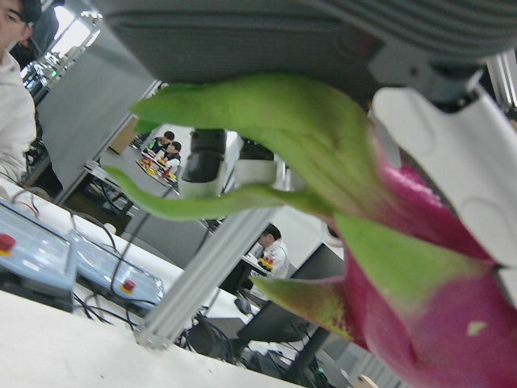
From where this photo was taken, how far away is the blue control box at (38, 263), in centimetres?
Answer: 59
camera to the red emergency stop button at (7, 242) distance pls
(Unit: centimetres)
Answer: 54
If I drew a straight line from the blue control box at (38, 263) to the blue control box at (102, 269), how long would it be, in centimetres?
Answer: 33
